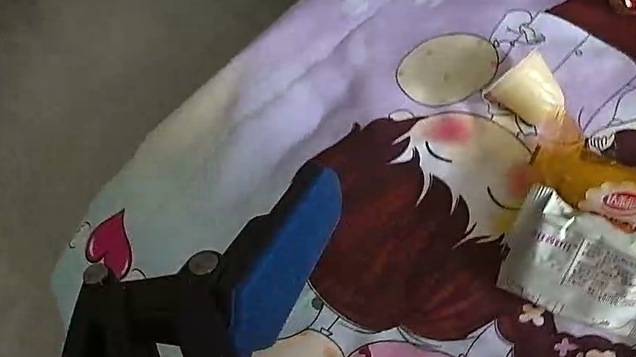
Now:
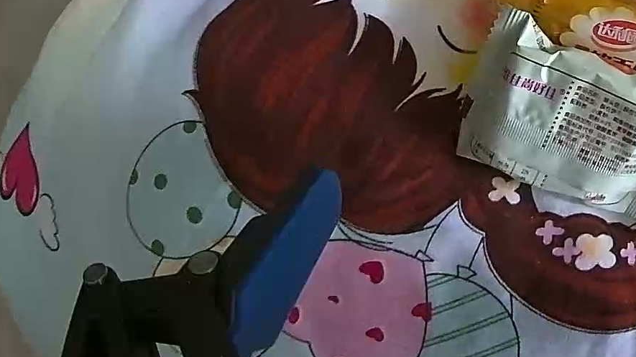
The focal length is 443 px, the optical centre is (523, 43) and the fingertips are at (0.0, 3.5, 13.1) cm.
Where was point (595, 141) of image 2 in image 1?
[600, 282]
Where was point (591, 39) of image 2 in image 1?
[602, 206]
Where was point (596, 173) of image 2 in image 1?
[601, 305]
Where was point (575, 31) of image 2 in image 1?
[589, 200]
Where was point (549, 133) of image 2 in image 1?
[565, 275]
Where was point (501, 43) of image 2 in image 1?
[531, 210]
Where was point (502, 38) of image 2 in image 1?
[532, 206]
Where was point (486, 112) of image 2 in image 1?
[518, 259]
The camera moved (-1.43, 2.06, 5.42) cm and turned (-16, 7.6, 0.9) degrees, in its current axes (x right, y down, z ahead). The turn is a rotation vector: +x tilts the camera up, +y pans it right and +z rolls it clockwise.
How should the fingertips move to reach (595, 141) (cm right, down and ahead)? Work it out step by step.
Match in image 1: (600, 282)
Lens distortion: too large to triangulate
Depth by eye ~ 14.9 cm
Right of the camera = (x - centre x) * depth / focal length = (595 - 523) * 14.9 / 443 = 2.4 cm
Down from the camera = (y - centre y) * depth / focal length = (141 - 43) * 14.9 / 443 = 3.3 cm
From the fingertips = (right, down, depth) - fingertips = (2.4, 3.3, 14.9) - (0.0, 3.5, 13.1) = (2.4, -0.2, 1.8) cm
Is that point where the fingertips would close? no
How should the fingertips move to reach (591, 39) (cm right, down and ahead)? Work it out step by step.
Match in image 1: (602, 206)
Lens distortion: too large to triangulate
Depth by eye ~ 15.8 cm
Right of the camera = (x - centre x) * depth / focal length = (591 - 523) * 15.8 / 443 = 2.4 cm
Down from the camera = (y - centre y) * depth / focal length = (39 - 43) * 15.8 / 443 = -0.1 cm
From the fingertips = (right, down, depth) - fingertips = (2.4, -0.1, 15.8) - (0.0, 3.5, 13.1) = (2.4, -3.6, 2.7) cm
Is that point where the fingertips would close? no
